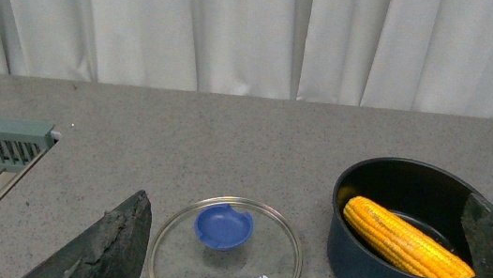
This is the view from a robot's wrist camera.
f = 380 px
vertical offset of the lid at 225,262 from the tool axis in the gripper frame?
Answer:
Down by 259 millimeters
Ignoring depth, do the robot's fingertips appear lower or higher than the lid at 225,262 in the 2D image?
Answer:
Higher
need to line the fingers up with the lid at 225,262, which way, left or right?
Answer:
Left
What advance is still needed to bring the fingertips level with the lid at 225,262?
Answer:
209 millimeters
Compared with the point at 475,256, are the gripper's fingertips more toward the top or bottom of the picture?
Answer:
Top
